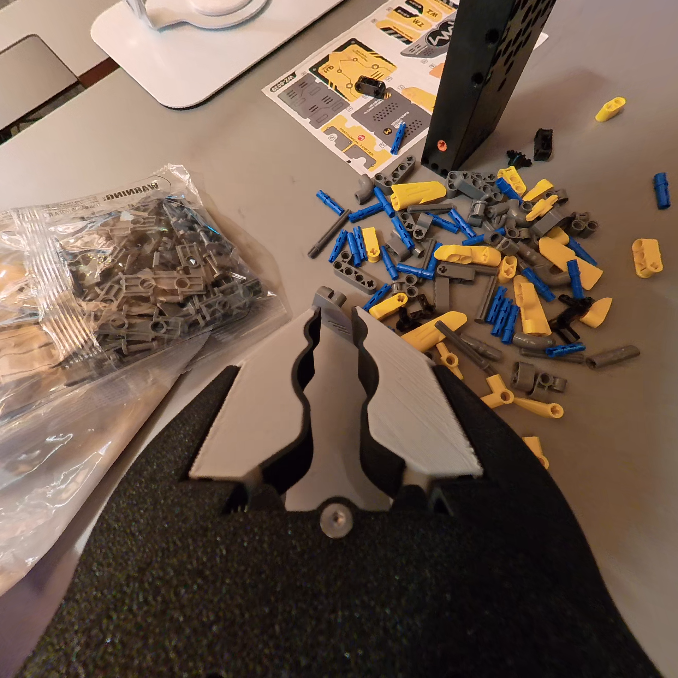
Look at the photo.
Could you figure out which of the white board at (176, 62) and the upright black perforated block at (473, 81) is farther away? My answer is the white board.
Could you figure out which of pixel (422, 97) and pixel (413, 275) is farther away? My answer is pixel (422, 97).
Could you figure out which of pixel (519, 577) and the sticker sheet at (348, 99) is farther away? My answer is the sticker sheet at (348, 99).
Could you figure out which of pixel (411, 174) and pixel (618, 590) is farther away? My answer is pixel (411, 174).
From the camera, how far is pixel (388, 36)? Approximately 24.0 cm.
What's the camera depth reading for pixel (177, 128)? About 23.1 cm from the camera.
Could you tell me how far apart the upright black perforated block at (473, 81) and pixel (519, 577) really are? Estimated: 19.8 cm.
